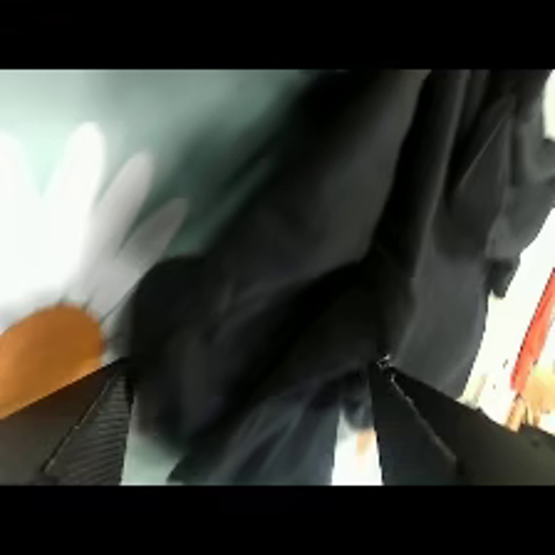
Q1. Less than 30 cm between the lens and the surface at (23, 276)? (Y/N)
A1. Y

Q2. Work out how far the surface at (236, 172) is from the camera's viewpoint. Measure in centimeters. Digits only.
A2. 19

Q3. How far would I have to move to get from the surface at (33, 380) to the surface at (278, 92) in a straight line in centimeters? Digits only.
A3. 12

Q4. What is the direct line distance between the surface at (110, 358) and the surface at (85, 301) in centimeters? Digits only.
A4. 2

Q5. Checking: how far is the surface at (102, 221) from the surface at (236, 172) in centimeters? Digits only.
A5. 5

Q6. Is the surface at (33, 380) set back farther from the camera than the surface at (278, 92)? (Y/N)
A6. N

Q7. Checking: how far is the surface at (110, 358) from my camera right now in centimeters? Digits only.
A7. 17

